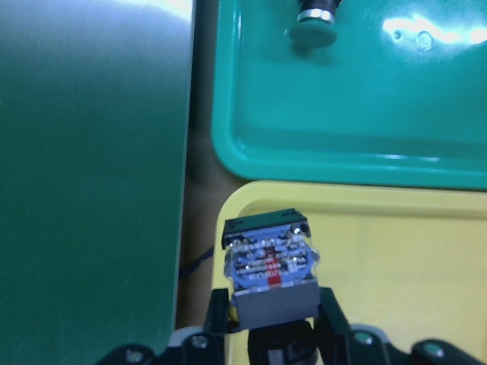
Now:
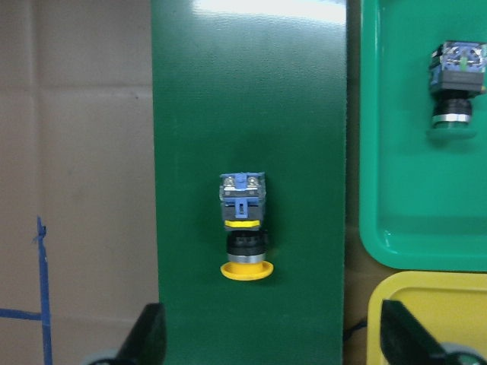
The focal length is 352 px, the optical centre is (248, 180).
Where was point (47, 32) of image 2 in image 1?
out of view
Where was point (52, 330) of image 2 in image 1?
out of view
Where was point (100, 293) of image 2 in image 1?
out of view
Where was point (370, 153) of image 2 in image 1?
[229, 43]
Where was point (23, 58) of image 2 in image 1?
out of view
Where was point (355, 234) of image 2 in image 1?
[210, 146]
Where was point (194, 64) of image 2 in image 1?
out of view
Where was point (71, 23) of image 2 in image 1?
out of view
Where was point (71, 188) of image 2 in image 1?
out of view
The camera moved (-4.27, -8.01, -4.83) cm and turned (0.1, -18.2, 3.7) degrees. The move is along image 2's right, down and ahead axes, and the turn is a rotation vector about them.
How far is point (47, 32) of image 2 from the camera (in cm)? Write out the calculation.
Match in image 1: out of view, so can't triangulate
Estimated depth ≈ 35.9 cm
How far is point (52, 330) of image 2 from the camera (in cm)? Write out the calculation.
Match in image 1: out of view, so can't triangulate
Estimated depth ≈ 38.6 cm
